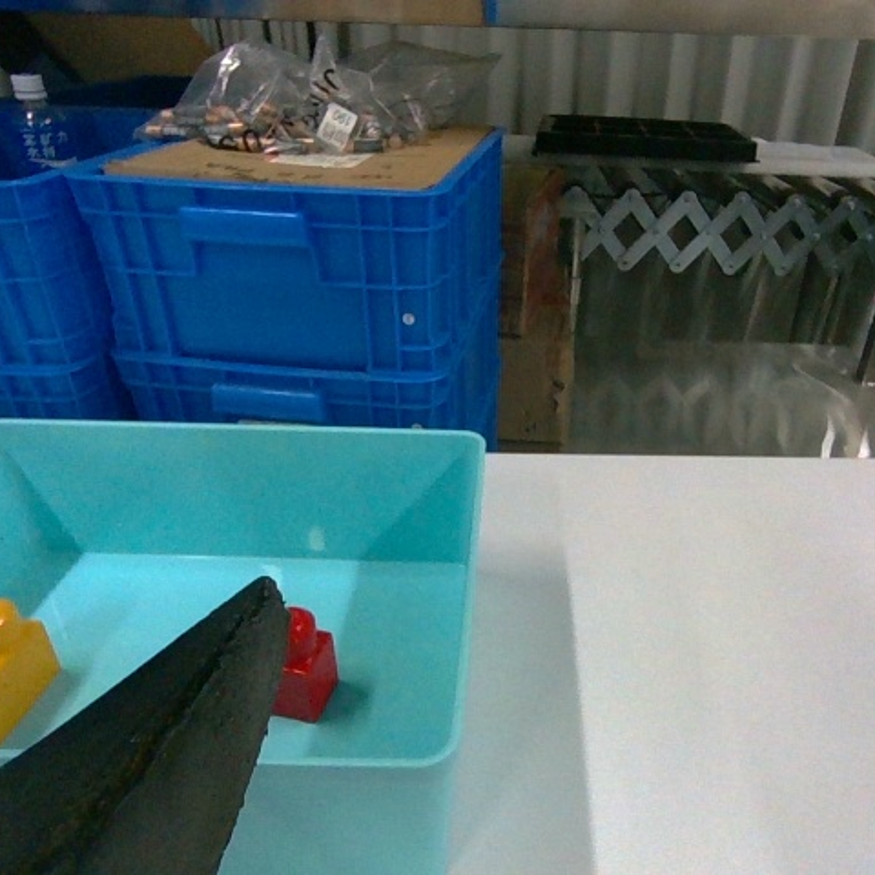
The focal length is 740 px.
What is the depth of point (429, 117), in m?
0.831
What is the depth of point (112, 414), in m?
0.696
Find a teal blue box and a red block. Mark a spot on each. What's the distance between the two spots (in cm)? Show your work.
Teal blue box: at (365, 493), depth: about 46.6 cm
Red block: at (308, 682), depth: about 36.4 cm
Offset in the image plane: about 8.9 cm
Depth offset = 46.6 - 36.4 = 10.2 cm
Straight-line distance = sqrt(offset in the image plane^2 + depth offset^2) = sqrt(8.9^2 + 10.2^2) = 13.5 cm
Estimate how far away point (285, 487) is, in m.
0.465
